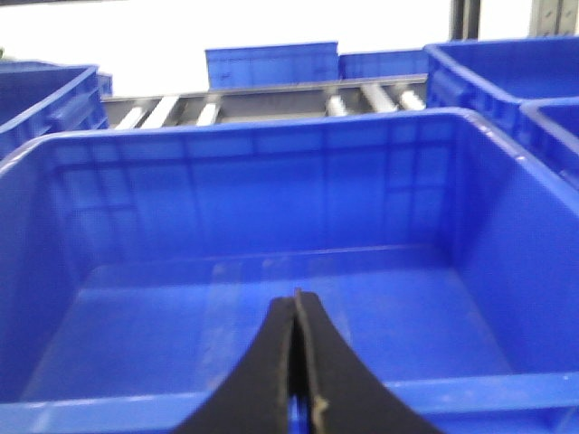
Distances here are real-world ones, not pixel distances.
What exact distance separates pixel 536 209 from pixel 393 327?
158mm

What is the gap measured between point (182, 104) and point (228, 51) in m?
0.303

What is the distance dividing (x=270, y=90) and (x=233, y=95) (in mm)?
83

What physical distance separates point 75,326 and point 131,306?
0.051m

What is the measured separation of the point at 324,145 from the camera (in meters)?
0.427

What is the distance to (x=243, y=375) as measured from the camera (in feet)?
0.256

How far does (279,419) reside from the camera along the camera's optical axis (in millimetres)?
64

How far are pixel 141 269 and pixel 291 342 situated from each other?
16.80 inches

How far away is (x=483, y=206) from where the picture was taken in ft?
1.254

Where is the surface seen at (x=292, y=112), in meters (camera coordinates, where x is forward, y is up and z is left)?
(1.024, 0.220, 0.001)

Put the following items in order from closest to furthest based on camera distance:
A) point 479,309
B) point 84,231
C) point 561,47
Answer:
point 479,309 → point 84,231 → point 561,47

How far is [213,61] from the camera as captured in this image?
48.91 inches

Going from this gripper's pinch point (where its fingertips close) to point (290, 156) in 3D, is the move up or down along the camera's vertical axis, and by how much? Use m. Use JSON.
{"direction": "up", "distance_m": 0.081}

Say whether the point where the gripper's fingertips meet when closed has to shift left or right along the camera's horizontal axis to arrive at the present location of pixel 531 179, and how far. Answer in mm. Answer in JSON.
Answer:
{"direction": "right", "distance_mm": 165}

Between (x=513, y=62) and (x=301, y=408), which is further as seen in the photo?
(x=513, y=62)

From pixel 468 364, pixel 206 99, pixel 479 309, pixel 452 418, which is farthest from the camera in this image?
pixel 206 99

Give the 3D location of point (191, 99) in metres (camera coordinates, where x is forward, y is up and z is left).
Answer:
(1.011, 0.245, 0.232)

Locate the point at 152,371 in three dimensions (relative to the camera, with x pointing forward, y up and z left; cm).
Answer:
(37.4, -13.7, 11.8)

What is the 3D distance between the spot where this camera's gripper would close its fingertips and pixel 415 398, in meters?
0.076

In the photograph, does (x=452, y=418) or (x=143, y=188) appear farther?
(x=143, y=188)

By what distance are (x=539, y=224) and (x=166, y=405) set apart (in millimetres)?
262

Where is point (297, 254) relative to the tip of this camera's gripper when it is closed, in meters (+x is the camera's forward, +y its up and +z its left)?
(0.370, -0.020, -0.004)

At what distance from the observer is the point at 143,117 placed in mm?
985

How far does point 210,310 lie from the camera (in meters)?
0.426

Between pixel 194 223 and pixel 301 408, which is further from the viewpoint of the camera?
pixel 194 223

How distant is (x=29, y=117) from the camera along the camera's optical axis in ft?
1.595

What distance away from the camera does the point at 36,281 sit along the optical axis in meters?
0.388
